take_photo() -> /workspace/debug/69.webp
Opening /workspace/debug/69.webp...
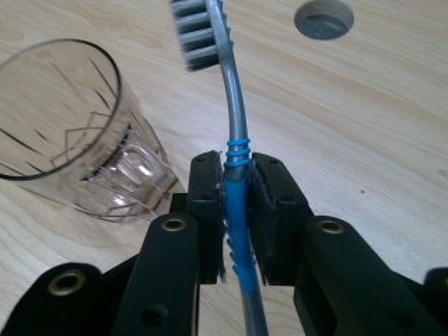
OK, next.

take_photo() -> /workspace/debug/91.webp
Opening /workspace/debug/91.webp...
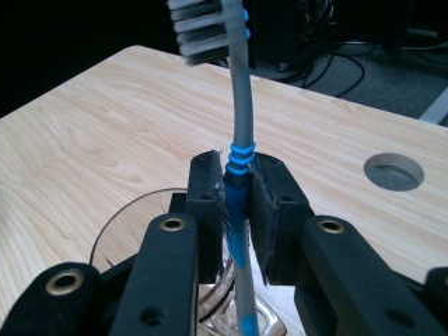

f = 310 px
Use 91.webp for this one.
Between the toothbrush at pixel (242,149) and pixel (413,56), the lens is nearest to the toothbrush at pixel (242,149).
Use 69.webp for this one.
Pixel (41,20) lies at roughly 0.312 m from the camera.
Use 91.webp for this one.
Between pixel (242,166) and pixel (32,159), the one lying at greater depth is pixel (32,159).
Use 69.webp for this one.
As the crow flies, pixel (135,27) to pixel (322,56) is 0.178 m.
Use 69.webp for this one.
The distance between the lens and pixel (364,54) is 0.250 m.
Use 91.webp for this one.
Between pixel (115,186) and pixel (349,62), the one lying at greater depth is pixel (349,62).
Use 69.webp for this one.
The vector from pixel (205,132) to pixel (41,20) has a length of 0.234 m.
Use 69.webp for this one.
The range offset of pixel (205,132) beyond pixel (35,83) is 0.076 m.
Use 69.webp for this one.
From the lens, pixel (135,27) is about 0.292 m away.
